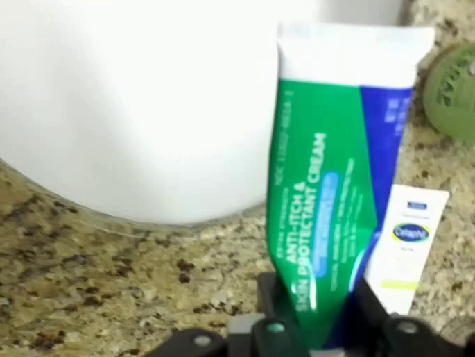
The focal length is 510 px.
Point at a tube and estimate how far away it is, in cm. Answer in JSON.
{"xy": [348, 64], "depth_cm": 12.5}
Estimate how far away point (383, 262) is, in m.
0.414
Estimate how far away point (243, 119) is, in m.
0.360
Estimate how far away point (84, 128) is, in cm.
33.7
